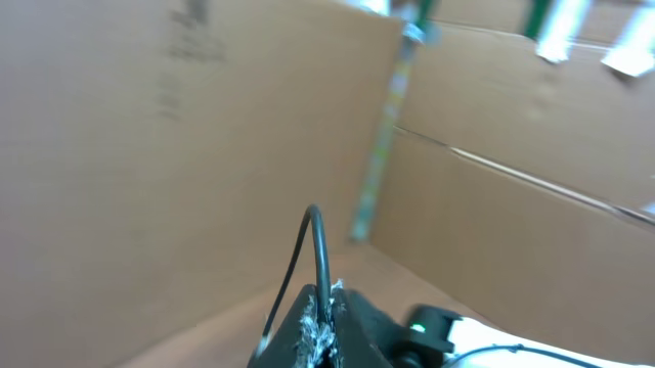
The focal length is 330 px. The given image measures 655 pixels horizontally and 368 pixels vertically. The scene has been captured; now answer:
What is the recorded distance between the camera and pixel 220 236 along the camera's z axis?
0.75 m

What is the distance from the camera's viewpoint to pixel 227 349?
2.435 ft

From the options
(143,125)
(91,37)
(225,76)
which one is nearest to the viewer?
(91,37)

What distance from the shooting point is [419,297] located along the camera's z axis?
1.00 m

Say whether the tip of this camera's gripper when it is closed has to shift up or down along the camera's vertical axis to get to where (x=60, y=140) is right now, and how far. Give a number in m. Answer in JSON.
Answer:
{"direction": "up", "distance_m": 0.094}

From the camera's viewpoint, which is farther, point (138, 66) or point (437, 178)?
point (437, 178)

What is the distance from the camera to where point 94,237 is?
0.55 meters

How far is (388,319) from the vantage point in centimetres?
42.3

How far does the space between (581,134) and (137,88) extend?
880 mm

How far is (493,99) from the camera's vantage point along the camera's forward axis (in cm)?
83.2

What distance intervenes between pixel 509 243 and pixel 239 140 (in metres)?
0.73

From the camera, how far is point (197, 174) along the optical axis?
2.089ft

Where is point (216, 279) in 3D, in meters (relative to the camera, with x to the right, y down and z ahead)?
(-0.269, 0.228, 0.796)

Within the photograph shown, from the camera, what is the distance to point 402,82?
984 millimetres

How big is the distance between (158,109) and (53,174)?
169mm

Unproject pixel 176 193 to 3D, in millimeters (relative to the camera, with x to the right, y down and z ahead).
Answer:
(-285, 17, 622)

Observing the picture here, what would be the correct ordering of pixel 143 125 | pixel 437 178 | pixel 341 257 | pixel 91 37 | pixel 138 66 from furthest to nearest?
pixel 341 257 → pixel 437 178 → pixel 143 125 → pixel 138 66 → pixel 91 37

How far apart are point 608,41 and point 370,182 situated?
0.70m

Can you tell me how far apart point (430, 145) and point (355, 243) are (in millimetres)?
447

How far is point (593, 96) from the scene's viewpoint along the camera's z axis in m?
0.70

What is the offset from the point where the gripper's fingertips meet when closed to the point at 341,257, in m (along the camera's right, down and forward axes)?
(0.043, 0.209, 1.017)

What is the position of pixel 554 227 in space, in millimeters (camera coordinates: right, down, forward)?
(551, 105, 805)

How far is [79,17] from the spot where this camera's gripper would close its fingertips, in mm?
501

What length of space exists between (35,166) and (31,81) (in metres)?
0.12

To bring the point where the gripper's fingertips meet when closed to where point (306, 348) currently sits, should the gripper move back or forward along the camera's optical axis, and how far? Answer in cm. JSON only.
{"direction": "back", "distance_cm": 3.3}

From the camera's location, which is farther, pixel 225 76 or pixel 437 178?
pixel 437 178

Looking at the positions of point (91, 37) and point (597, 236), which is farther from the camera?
point (597, 236)
